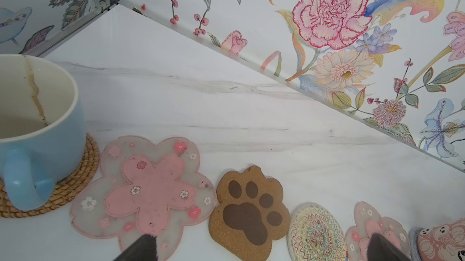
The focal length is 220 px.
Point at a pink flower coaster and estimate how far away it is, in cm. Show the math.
Position in the image: (151, 195)
Endpoints: (99, 165), (196, 223)
Size in pixels = √((196 − 99)² + (223 − 165)²) = 113 px
Actual size ≈ 13.4 cm
Depth = focal length × actual size / size in pixels = 220 × 13.4 / 113 = 26.1 cm
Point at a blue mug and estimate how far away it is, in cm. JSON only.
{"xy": [19, 126], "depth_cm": 22.7}
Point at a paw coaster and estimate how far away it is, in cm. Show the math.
Position in the image: (249, 219)
Endpoints: (224, 246), (273, 178)
Size in pixels = √((273 − 224)² + (246 − 178)²) = 84 px
Actual size ≈ 11.8 cm
Depth = focal length × actual size / size in pixels = 220 × 11.8 / 84 = 30.9 cm
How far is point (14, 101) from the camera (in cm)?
20.9
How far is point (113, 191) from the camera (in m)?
0.255
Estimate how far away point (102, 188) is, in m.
0.253
